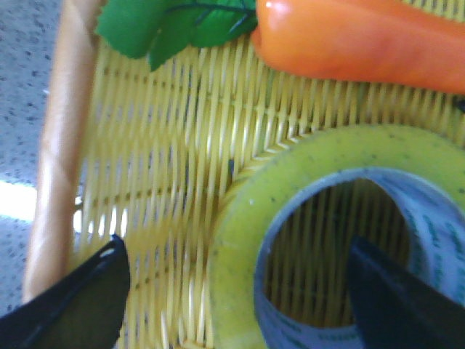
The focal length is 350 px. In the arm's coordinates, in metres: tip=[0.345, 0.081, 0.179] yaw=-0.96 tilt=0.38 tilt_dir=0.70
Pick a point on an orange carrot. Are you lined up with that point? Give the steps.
Orange carrot: at (364, 43)
Spot straight below the gripper: (237, 260)
Gap right in the picture ≈ 0.051 m
Gap up in the picture ≈ 0.078 m
Picture right, in the arm's axes = (cos(yaw), sin(yaw)) = (cos(-0.96), sin(-0.96)) = (0.574, -0.819)
Picture up, in the arm's axes = (-sin(yaw), cos(yaw)) = (0.819, 0.574)
Move = gap right × picture right + gap up × picture up = 0.051 × (0.574, -0.819) + 0.078 × (0.819, 0.574) = (0.093, 0.003) m
Goal = tip + move = (0.345, 0.081) + (0.093, 0.003) = (0.438, 0.084) m
Distance to move = √(0.093² + 0.003²) = 0.093 m
Lined up (within 0.02 m)? 0.093 ≥ 0.02, so no
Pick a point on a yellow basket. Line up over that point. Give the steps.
Yellow basket: at (62, 145)
Spot straight below the gripper: (237, 260)
Gap right in the picture ≈ -0.054 m
Gap up in the picture ≈ 0.040 m
Picture right, in the arm's axes = (cos(yaw), sin(yaw)) = (cos(-0.96), sin(-0.96)) = (0.574, -0.819)
Picture up, in the arm's axes = (-sin(yaw), cos(yaw)) = (0.819, 0.574)
Move = gap right × picture right + gap up × picture up = -0.054 × (0.574, -0.819) + 0.040 × (0.819, 0.574) = (0.002, 0.067) m
Goal = tip + move = (0.345, 0.081) + (0.002, 0.067) = (0.347, 0.148) m
Distance to move = √(0.002² + 0.067²) = 0.067 m
Lined up before moving (within 0.02 m)? 0.067 ≥ 0.02, so no
